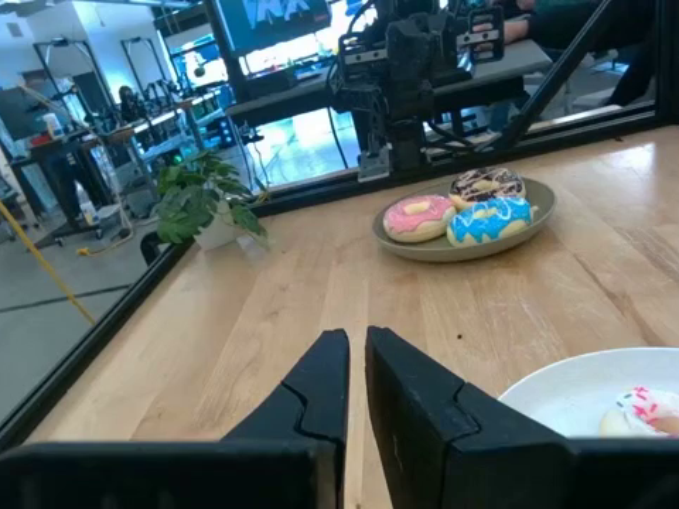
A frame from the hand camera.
Estimate, in the real 3D scene, the distance from point (x=440, y=202) to point (x=130, y=238). In mm, please. -> 3485 mm.
What's the camera's distance to point (x=130, y=250)? In mm, please. -> 3244 mm.
between point (x=607, y=410) and point (x=61, y=53) which is further from camera -> Point (x=61, y=53).
Can you tell me whether point (x=130, y=434) or point (x=161, y=484) is closer to the camera? -> Point (x=161, y=484).
Am I right that point (x=130, y=238) is closer to the camera than point (x=440, y=202), or not? Reply YES or NO. -> NO.
